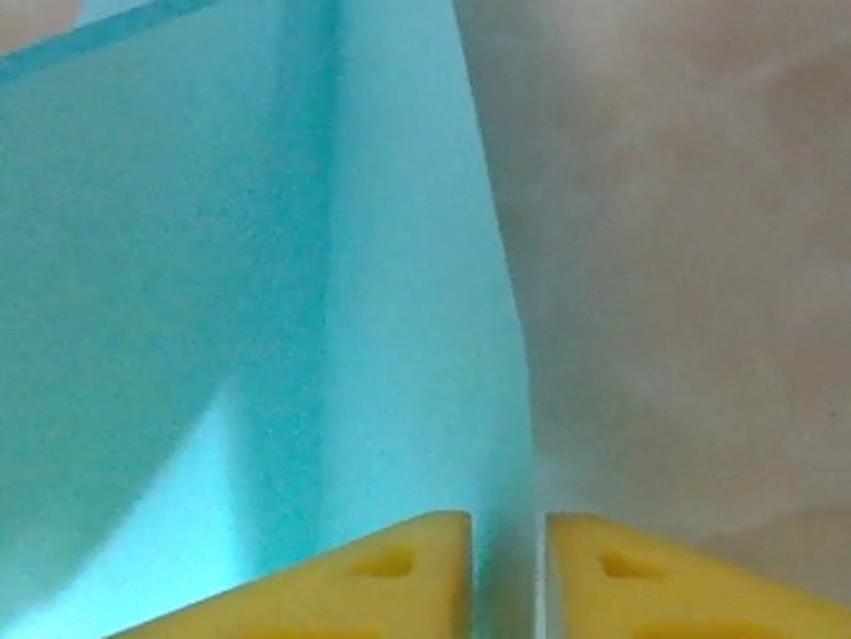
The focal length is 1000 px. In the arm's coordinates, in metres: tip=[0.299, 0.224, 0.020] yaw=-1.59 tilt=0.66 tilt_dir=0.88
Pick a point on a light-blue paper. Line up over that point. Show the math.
Light-blue paper: at (215, 347)
Spot straight below the gripper: (514, 561)
Gap right in the image ≈ -0.033 m
Gap up in the image ≈ 0.017 m
Image right, in the arm's axes = (cos(yaw), sin(yaw)) = (cos(-1.59), sin(-1.59)) = (-0.019, -1.000)
Image up, in the arm's axes = (-sin(yaw), cos(yaw)) = (1.000, -0.019)
Move = gap right * image right + gap up * image up = -0.033 * (-0.019, -1.000) + 0.017 * (1.000, -0.019) = (0.018, 0.033) m
New position = tip + move = (0.299, 0.224) + (0.018, 0.033) = (0.317, 0.257) m
Length of the move = sqrt(0.018^2 + 0.033^2) = 0.038 m
Already lined up (within 0.02 m)? 0.038 >= 0.02, so no
